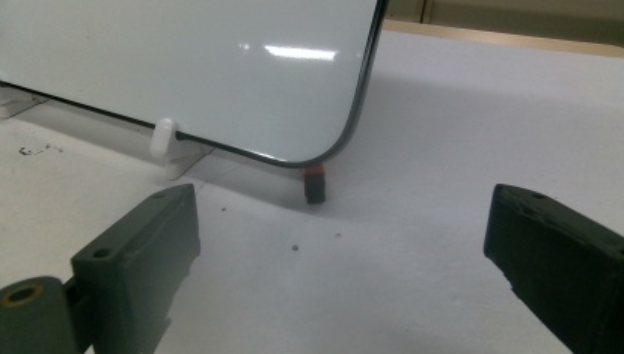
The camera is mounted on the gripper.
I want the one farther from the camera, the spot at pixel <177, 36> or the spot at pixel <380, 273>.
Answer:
spot at pixel <177, 36>
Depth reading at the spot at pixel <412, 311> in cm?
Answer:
13.5
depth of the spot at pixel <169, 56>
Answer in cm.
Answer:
18.1
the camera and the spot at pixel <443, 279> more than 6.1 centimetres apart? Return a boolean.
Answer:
true
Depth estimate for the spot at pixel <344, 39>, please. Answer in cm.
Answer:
14.9
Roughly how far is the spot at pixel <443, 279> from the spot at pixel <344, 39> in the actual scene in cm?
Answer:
11.6
